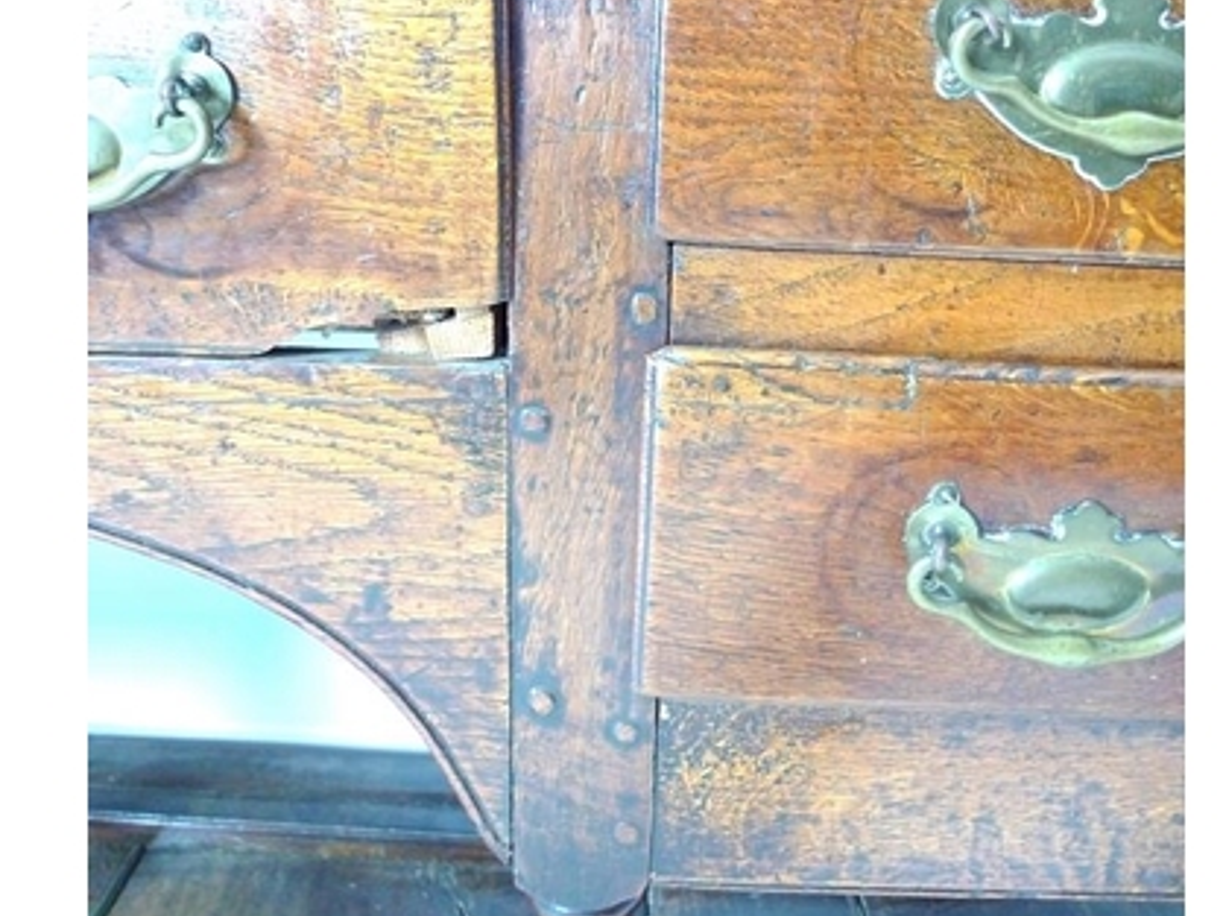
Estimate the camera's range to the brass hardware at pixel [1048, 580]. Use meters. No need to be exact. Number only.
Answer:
0.62
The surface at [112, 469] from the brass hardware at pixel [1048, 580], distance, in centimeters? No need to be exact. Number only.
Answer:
29
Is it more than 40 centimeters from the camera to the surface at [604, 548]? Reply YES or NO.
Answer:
YES
